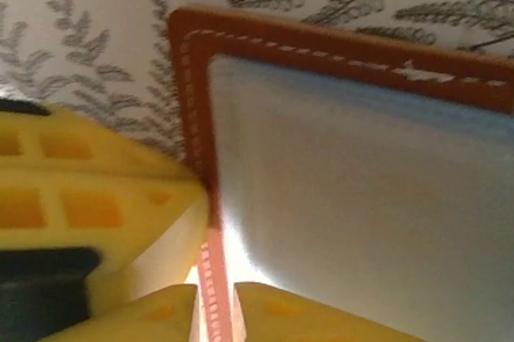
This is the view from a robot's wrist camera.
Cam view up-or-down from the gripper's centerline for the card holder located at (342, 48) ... Up.
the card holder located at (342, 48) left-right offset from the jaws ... 1.8 cm to the right.
